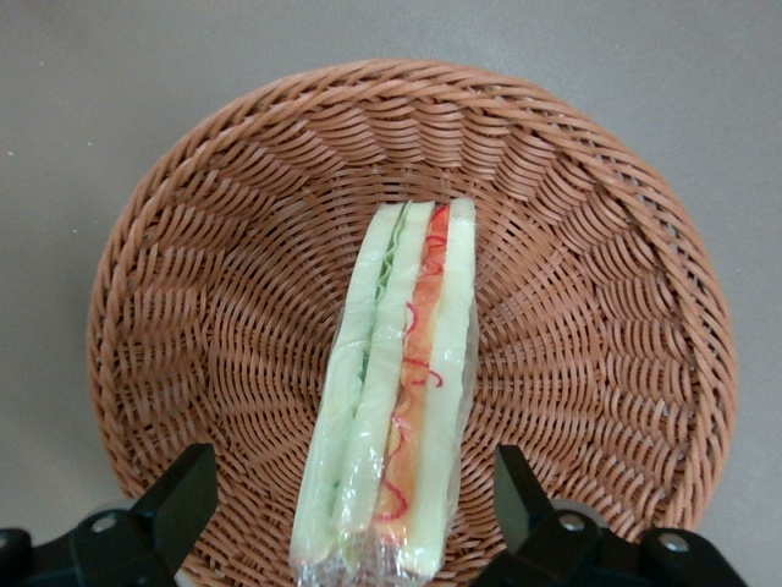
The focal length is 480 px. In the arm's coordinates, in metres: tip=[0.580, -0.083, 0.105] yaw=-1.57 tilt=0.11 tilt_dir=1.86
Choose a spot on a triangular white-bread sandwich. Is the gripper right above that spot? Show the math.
Triangular white-bread sandwich: at (391, 391)
Spot straight below the gripper: (359, 451)
Gap right in the picture ≈ 0.010 m
Gap up in the picture ≈ 0.019 m
Picture right, in the arm's axes = (cos(yaw), sin(yaw)) = (cos(-1.57), sin(-1.57)) = (0.001, -1.000)
Picture up, in the arm's axes = (-sin(yaw), cos(yaw)) = (1.000, 0.001)
Move = gap right × picture right + gap up × picture up = 0.010 × (0.001, -1.000) + 0.019 × (1.000, 0.001) = (0.019, -0.010) m
Target = tip + move = (0.580, -0.083) + (0.019, -0.010) = (0.599, -0.093) m
Length of the move = √(0.019² + (-0.010)²) = 0.021 m
Lined up (within 0.02 m)? 0.021 ≥ 0.02, so no
